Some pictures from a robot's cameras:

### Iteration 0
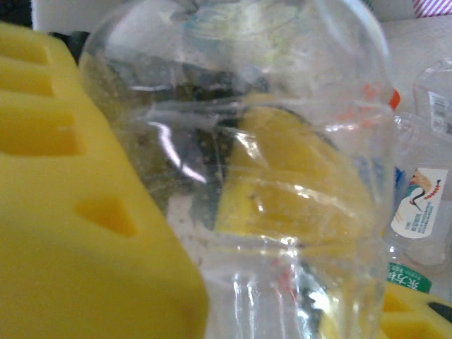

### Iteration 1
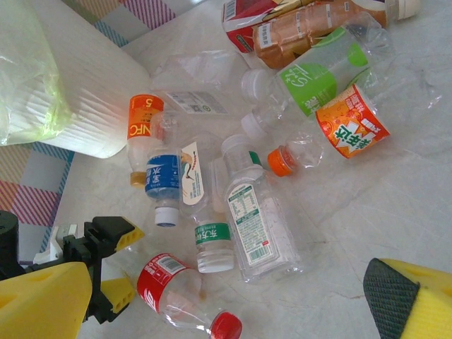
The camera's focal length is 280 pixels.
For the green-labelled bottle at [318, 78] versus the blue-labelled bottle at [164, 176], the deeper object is the blue-labelled bottle.
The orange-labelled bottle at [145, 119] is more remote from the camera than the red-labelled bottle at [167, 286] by 14.1cm.
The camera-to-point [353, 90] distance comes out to 24.0cm.
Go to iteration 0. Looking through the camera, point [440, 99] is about 29.8cm away.
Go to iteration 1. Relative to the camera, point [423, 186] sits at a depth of 23.6cm.
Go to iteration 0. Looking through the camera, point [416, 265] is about 24.8cm away.
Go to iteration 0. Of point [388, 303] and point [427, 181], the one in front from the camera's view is point [388, 303].
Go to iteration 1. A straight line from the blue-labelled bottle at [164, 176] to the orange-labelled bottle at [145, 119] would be 12.9cm long.
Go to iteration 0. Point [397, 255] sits 24.9cm from the camera.
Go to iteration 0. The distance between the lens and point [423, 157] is 34.3cm.
